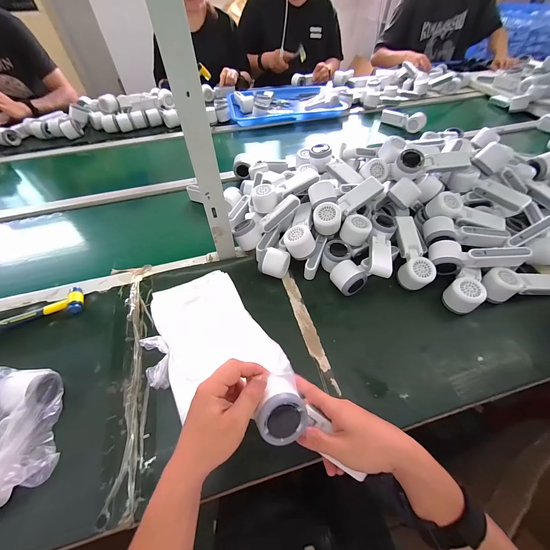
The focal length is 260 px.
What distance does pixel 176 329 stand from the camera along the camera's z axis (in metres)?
0.449

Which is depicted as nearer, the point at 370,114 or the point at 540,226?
the point at 540,226

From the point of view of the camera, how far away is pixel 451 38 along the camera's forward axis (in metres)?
1.439

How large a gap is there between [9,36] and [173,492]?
5.438ft

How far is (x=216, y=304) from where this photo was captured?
0.475m

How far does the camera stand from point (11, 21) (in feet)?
3.302

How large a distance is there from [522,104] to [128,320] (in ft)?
5.267

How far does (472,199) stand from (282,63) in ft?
3.976

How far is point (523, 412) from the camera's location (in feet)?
3.258

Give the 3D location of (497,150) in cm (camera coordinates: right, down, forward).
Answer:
(49.4, -27.7, 58.7)

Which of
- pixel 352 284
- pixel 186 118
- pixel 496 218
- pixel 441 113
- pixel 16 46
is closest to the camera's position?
pixel 186 118

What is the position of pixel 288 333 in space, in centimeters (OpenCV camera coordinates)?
(2.5, 11.1, 50.4)

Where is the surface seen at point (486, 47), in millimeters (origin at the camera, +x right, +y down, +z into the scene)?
(1160, -1247, 1450)

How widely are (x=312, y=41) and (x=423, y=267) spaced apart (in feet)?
5.132

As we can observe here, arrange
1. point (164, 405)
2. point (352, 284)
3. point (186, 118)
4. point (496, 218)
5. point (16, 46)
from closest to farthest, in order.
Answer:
point (186, 118), point (164, 405), point (352, 284), point (496, 218), point (16, 46)

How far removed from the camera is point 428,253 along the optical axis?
564 mm

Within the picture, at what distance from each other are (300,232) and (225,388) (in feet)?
1.139

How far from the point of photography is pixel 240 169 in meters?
0.801

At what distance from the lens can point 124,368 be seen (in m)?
0.468

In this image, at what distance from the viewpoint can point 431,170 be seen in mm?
609

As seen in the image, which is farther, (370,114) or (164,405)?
(370,114)

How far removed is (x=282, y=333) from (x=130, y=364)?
27.8cm
